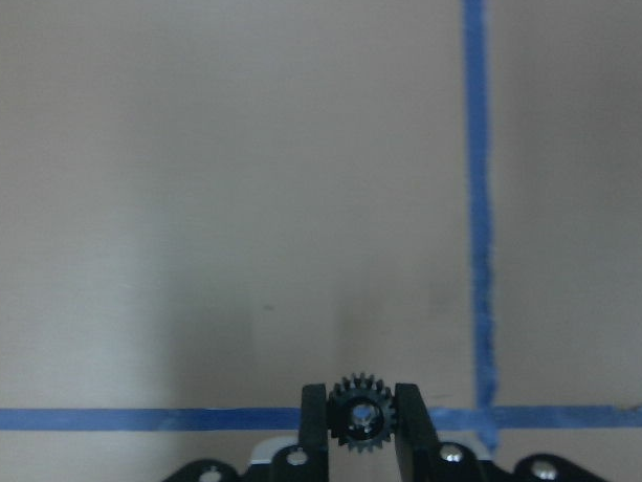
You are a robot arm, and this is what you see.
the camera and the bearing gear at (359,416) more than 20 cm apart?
No.

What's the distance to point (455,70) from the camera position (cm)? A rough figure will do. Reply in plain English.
Point (455,70) sits about 21 cm away.

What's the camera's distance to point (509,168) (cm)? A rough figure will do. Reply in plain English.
Depth: 22 cm.

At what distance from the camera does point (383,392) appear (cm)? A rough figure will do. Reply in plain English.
It's 15 cm away.

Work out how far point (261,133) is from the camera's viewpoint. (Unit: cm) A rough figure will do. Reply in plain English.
I'd estimate 22 cm.

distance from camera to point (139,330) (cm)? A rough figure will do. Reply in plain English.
It's 23 cm away.

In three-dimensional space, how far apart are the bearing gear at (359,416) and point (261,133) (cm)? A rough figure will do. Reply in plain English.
It comes to 13 cm.

